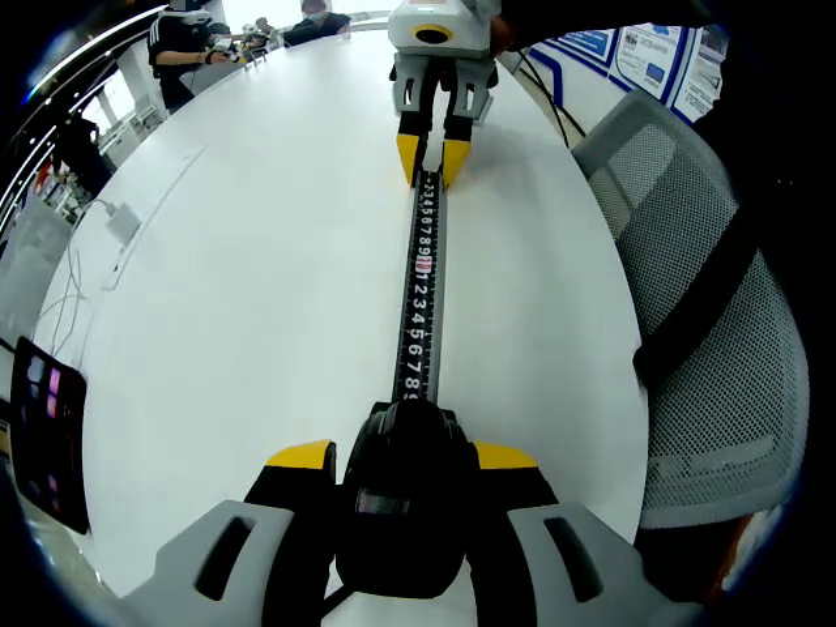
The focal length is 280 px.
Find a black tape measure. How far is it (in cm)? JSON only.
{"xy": [419, 346], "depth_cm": 17.5}
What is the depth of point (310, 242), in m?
0.215
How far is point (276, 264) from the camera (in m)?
0.207
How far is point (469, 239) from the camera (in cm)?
21.8
